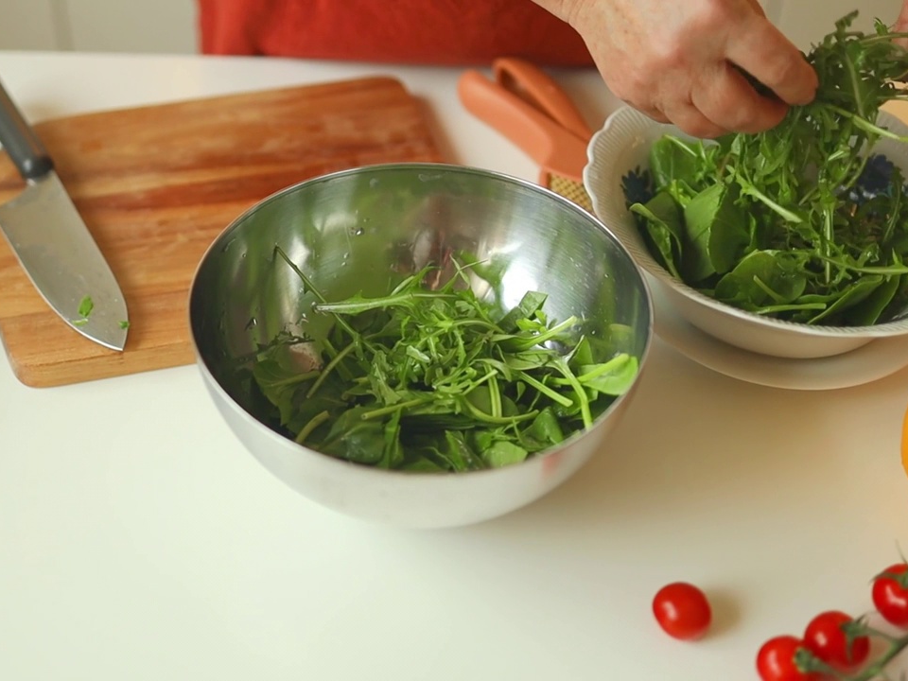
(1) is the stainless steel mixing bowl at (371, 262) thinner than 20cm across
Answer yes or no.
Solution: no
(2) Report the depth value at the white plate at (785, 367). Answer in a sentence.
Solution: The z-distance from the camera to the white plate at (785, 367) is 83.1cm.
(3) If I drew a straight line from the stainless steel mixing bowl at (371, 262) to the white plate at (785, 367), how long would it be? Answer in a sentence.
Solution: The real-world distance between the stainless steel mixing bowl at (371, 262) and the white plate at (785, 367) is approximately 25.8cm.
(4) What's the camera's distance to the white ceramic bowl at (794, 336)? Answer in a sentence.
Solution: The range from the camera to the white ceramic bowl at (794, 336) is 78.7cm.
(5) How far into the scene is the chef's knife at (48, 222), counting from the camera? Answer in a sentence.
Solution: The camera is separated from the chef's knife at (48, 222) by 90.8cm.
